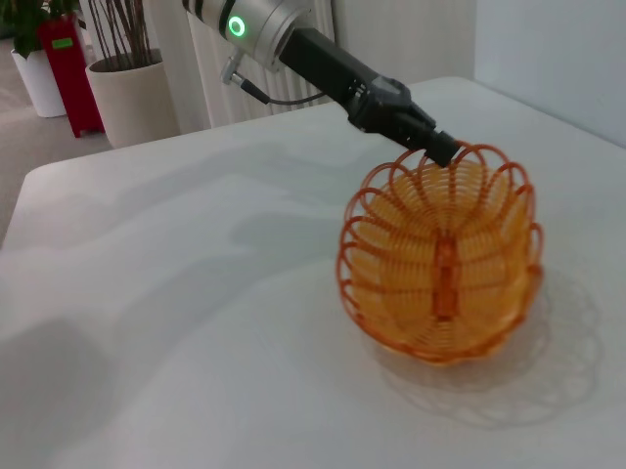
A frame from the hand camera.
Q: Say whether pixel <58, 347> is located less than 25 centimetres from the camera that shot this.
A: no
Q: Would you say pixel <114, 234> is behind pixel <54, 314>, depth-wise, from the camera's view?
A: yes
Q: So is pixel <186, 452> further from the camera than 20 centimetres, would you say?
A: yes
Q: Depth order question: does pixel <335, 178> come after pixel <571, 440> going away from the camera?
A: yes
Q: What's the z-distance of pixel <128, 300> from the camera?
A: 44.6 centimetres
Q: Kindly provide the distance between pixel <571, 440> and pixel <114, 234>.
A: 41.5 centimetres
